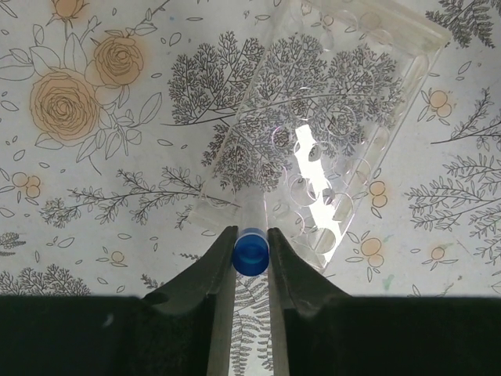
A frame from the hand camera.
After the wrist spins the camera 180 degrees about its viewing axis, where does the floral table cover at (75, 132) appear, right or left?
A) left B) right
B
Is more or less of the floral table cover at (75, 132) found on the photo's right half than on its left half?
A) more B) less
B
